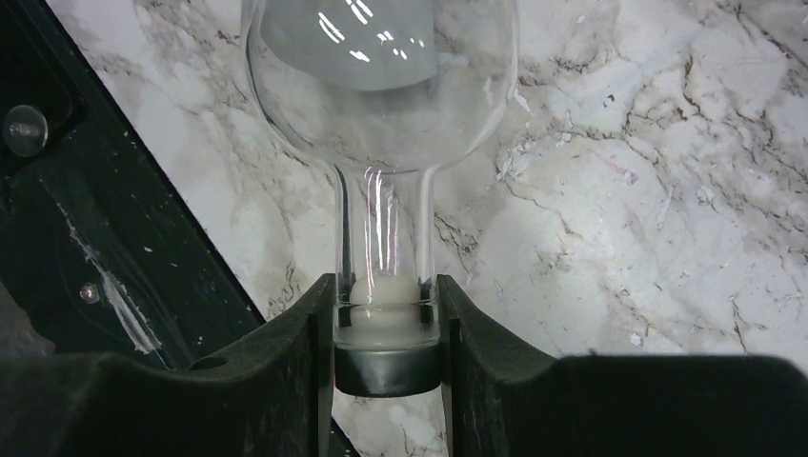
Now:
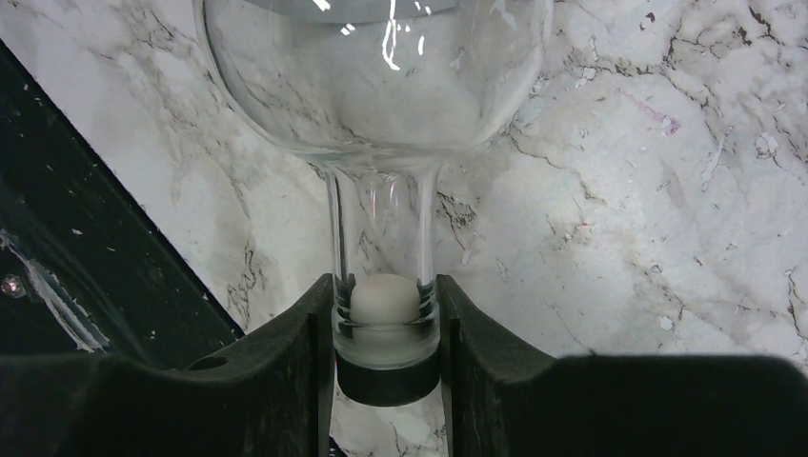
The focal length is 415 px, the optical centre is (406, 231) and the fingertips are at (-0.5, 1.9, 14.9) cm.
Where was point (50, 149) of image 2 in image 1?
[137, 182]
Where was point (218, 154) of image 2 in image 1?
[272, 190]
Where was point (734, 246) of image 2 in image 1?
[686, 275]
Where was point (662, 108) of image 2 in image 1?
[623, 164]
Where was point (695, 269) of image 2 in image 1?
[656, 293]
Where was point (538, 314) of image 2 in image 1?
[529, 329]
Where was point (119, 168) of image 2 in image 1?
[190, 198]
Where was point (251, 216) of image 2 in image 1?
[294, 240]
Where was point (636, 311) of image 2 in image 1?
[610, 328]
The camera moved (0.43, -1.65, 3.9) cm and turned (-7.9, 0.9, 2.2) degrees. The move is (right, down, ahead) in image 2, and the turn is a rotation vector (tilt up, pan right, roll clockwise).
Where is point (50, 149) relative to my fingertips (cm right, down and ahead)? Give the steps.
Same point in image 1: (137, 182)
Lens distortion: small
With the camera's turn undone = (137, 182) rotated by (7.9, -0.9, -2.2) degrees = (118, 133)
Shift in x = 118 − 50 = 68 px
Pixels from centre = 118 − 406 = -288 px
Depth = (focal length × move right − pixels from centre × move ahead) ÷ shift = (415 × 0.43 − (-288) × 3.9) ÷ 68 = (178.45 − (-1123.2)) ÷ 68 = 1301.65 ÷ 68 = 19.1 cm
Right of the camera ≈ -16.6 cm
Down from the camera ≈ -3.8 cm
From the fingertips = (right, down, depth) − fingertips = (-16.6, -3.8, 19.1) − (-0.5, 1.9, 14.9) = (-16.1, -5.7, 4.2) cm
If I closed now, would that point be between the fingertips? no
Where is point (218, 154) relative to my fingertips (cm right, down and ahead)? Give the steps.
Same point in image 1: (272, 190)
Lens distortion: small
With the camera's turn undone = (272, 190) rotated by (7.9, -0.9, -2.2) degrees = (259, 136)
Shift in x = 259 − 218 = 41 px
Pixels from centre = 259 − 406 = -147 px
Depth = (focal length × move right − pixels from centre × move ahead) ÷ shift = (415 × 0.43 − (-147) × 3.9) ÷ 41 = (178.45 − (-573.3)) ÷ 41 = 751.75 ÷ 41 = 18.3 cm
Right of the camera = (x − centre x) × depth ÷ focal length = (218 − 406) × 18.3 ÷ 415 = -8.3 cm
Down from the camera = (y − centre y) × depth ÷ focal length = (154 − 231) × 18.3 ÷ 415 = -3.4 cm
From the fingertips = (right, down, depth) − fingertips = (-8.3, -3.4, 18.3) − (-0.5, 1.9, 14.9) = (-7.8, -5.3, 3.4) cm
If I closed now, would that point be between the fingertips? no
